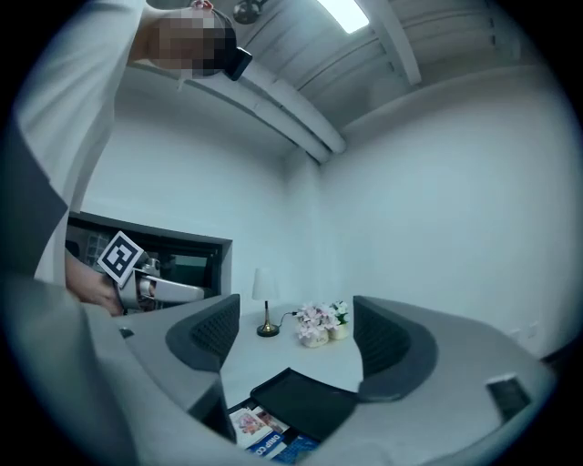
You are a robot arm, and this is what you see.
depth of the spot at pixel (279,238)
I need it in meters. 1.355 meters
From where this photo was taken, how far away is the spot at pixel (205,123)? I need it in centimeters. 102.9 centimeters
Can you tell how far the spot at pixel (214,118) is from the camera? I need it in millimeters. 1076 millimeters
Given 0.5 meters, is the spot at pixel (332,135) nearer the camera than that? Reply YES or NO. NO
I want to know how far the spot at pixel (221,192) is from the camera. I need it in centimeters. 105.9 centimeters
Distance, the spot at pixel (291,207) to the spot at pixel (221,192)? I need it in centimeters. 71.8 centimeters
